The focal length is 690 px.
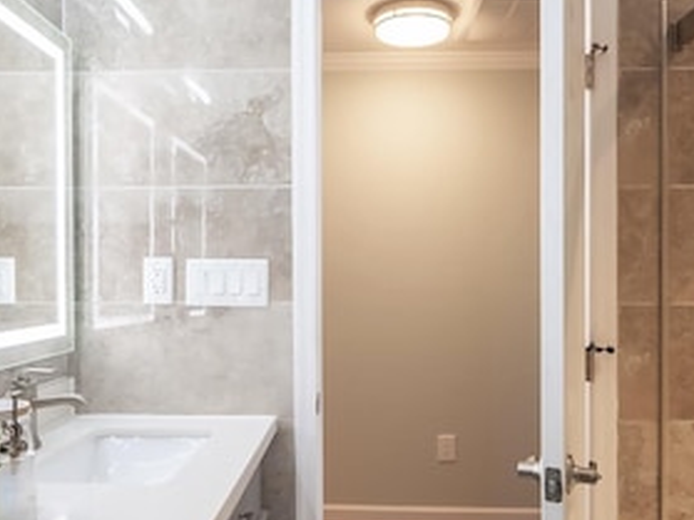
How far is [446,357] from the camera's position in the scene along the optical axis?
340cm

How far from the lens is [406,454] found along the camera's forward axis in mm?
3413

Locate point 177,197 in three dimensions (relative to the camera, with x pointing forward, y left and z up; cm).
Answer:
(185, 45, 16)

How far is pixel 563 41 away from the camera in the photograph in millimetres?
1118

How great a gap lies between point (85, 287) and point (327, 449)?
190 cm

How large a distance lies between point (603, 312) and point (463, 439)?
179 centimetres

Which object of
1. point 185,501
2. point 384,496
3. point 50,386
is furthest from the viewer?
point 384,496

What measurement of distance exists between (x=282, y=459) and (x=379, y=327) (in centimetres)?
165

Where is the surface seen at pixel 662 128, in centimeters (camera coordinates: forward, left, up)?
(182, -82, 34)

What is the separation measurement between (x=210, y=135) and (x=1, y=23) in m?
0.54

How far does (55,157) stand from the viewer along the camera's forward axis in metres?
1.78

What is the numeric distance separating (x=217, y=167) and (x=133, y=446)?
2.45 feet

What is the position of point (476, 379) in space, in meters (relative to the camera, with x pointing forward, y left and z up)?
(3.38, -0.63, -0.59)

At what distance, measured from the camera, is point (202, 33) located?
1864 millimetres

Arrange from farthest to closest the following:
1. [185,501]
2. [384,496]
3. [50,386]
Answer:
[384,496]
[50,386]
[185,501]

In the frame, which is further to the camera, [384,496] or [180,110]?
[384,496]

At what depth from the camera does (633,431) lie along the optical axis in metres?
1.81

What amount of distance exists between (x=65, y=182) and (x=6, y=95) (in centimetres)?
30

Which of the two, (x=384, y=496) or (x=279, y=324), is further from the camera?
(x=384, y=496)

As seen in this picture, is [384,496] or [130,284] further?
[384,496]

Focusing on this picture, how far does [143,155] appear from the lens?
1.86 meters

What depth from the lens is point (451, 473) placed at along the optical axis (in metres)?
3.39

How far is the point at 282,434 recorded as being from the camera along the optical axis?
182cm
